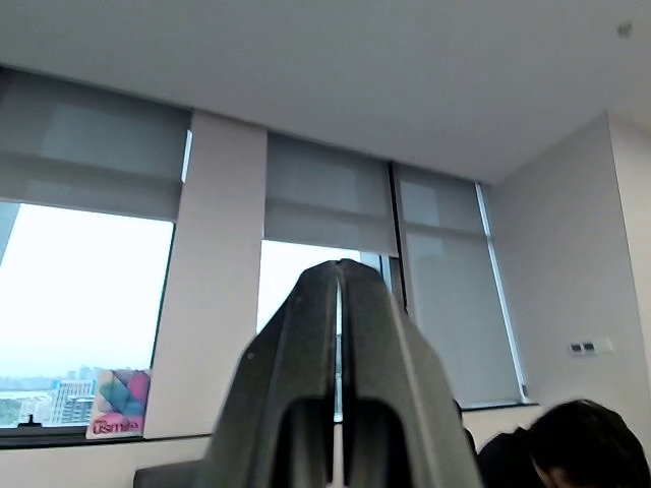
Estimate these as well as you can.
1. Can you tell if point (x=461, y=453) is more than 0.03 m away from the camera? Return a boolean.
true
